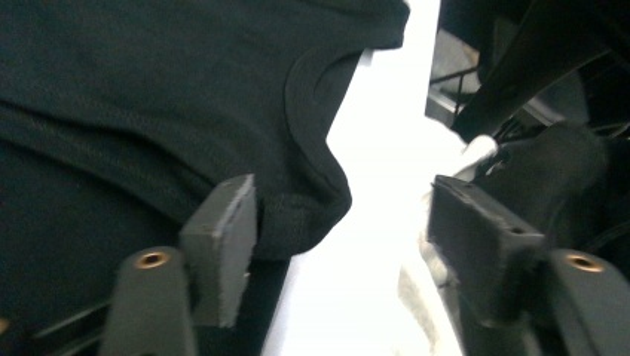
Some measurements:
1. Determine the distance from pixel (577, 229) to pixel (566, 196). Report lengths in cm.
~2.8 centimetres
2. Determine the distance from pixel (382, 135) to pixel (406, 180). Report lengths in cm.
~3.2 centimetres
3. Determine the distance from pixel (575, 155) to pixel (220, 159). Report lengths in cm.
~31.7 centimetres
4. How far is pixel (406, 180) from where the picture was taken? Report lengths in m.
0.194 metres from the camera.
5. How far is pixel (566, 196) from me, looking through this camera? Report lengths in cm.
Approximately 27.2 centimetres.
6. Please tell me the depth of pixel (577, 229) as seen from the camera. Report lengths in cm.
Depth: 26.4 centimetres.
